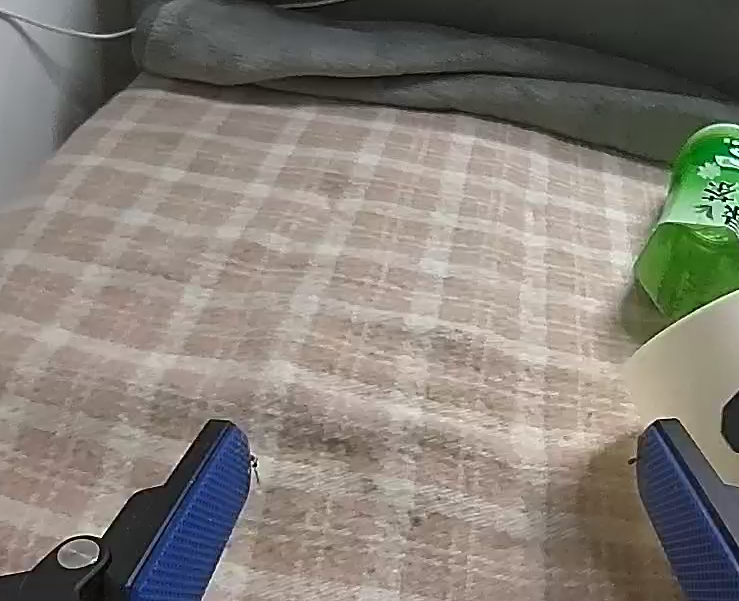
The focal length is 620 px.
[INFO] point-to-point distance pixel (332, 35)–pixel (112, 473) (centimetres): 29
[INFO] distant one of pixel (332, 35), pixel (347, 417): pixel (332, 35)
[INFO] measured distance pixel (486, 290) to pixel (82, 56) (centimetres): 33
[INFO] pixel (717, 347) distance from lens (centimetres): 16
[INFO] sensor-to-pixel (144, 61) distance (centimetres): 36
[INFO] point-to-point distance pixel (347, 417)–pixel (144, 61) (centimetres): 28
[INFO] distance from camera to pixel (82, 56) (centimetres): 38
